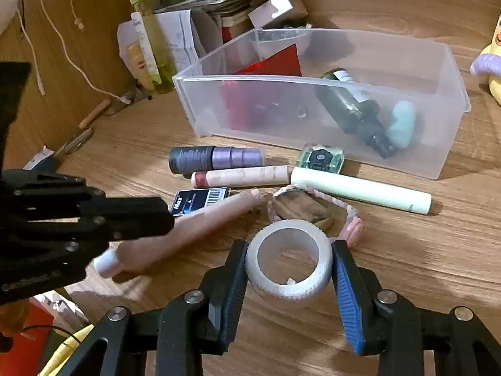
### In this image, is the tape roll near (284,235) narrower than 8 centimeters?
yes

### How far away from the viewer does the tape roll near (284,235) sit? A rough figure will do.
I'd say 12 centimeters.

